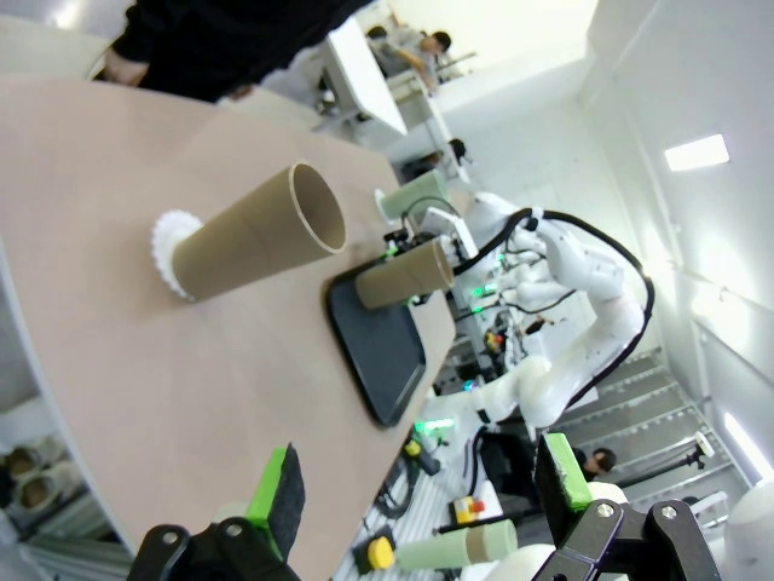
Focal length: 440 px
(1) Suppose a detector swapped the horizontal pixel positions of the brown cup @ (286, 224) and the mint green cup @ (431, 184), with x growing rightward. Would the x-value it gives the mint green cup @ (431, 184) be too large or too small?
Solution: too small
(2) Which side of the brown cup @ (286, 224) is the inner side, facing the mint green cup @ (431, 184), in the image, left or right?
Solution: right
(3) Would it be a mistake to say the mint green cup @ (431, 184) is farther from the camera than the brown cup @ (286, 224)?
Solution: no
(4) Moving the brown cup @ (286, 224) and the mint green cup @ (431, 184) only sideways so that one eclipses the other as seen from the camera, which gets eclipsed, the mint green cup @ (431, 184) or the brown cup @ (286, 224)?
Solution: the mint green cup
